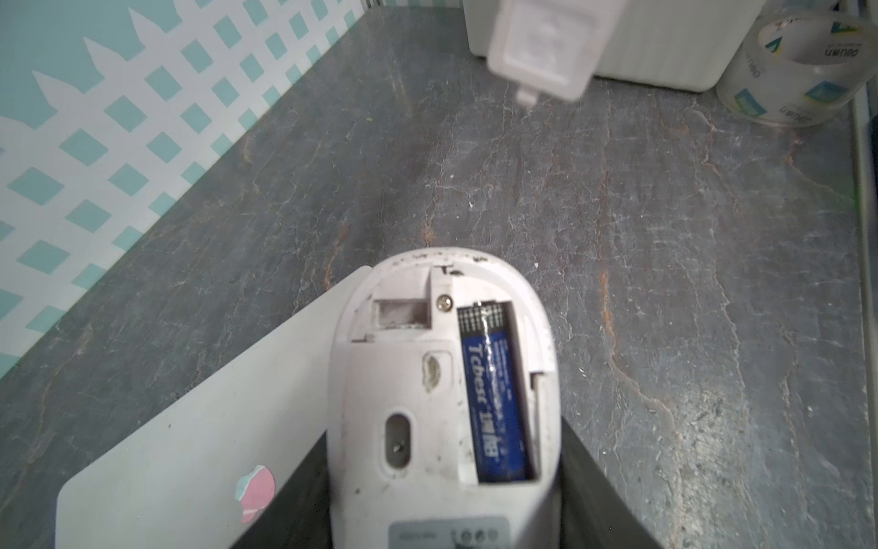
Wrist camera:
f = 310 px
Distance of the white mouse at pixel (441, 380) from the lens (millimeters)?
70 millimeters.
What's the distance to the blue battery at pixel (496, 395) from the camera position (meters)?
0.07 meters.
